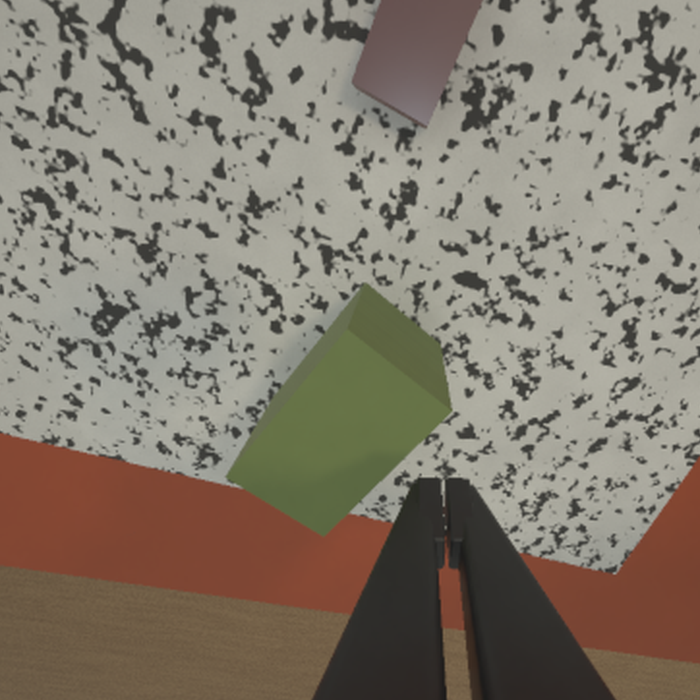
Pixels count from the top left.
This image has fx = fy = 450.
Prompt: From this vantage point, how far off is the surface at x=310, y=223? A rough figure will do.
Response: About 0.19 m.

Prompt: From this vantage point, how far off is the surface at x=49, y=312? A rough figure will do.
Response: About 0.22 m.

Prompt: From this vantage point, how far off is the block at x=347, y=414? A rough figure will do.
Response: About 0.15 m.

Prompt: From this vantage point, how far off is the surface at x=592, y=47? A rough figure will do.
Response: About 0.16 m.

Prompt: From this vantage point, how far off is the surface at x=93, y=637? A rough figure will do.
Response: About 1.78 m.

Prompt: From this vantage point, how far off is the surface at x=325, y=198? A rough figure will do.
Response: About 0.19 m.

